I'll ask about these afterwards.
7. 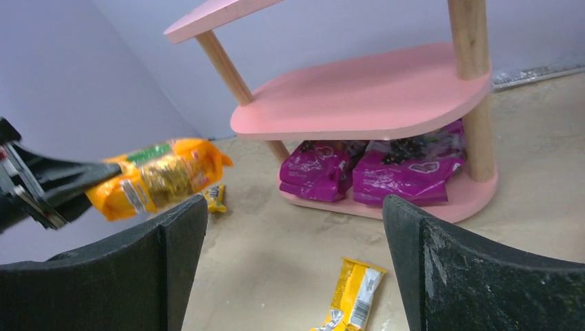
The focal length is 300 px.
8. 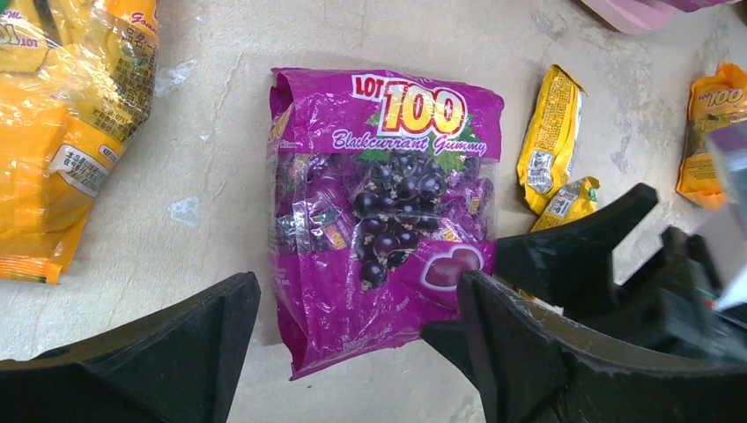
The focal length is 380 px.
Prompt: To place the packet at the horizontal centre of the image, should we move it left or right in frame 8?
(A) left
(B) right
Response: A

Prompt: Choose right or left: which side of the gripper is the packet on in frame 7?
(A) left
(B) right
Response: A

